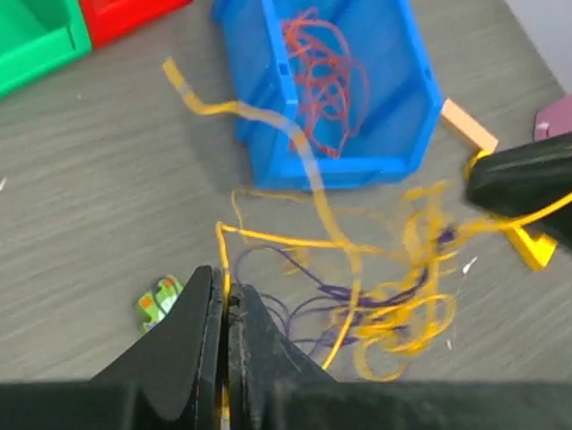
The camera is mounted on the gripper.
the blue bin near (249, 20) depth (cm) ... 53
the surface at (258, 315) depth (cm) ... 11
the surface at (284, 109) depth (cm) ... 47
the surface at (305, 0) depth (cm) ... 64
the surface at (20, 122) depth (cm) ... 49
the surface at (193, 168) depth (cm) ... 54
